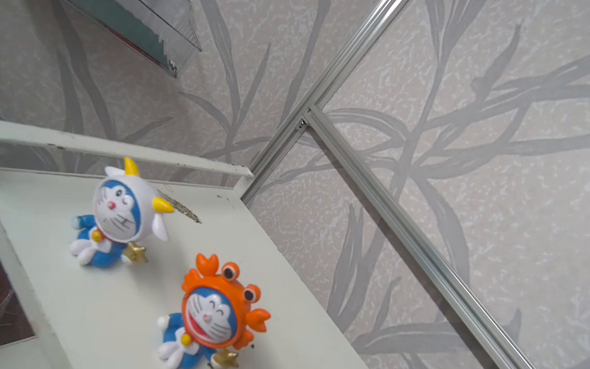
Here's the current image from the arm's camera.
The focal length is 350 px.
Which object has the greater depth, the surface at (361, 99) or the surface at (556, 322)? the surface at (361, 99)
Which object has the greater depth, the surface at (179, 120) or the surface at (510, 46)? the surface at (179, 120)
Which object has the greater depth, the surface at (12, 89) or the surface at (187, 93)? the surface at (187, 93)
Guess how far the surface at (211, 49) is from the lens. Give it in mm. 634 mm
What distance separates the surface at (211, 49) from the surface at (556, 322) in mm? 630 mm
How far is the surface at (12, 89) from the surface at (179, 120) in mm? 260 mm
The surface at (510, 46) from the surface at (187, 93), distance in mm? 523 mm
